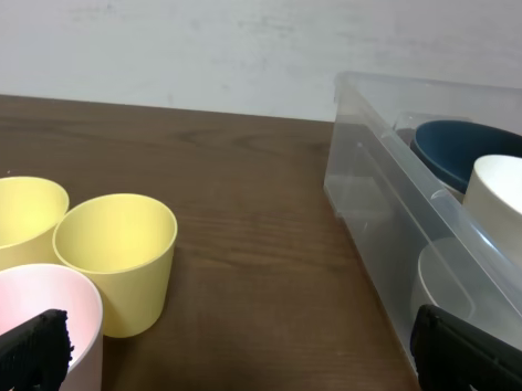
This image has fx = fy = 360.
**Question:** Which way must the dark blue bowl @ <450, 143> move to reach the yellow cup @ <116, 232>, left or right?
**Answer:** left

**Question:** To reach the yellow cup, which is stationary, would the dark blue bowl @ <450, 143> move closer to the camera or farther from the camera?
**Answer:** closer

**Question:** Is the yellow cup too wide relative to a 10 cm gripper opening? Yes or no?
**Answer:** no

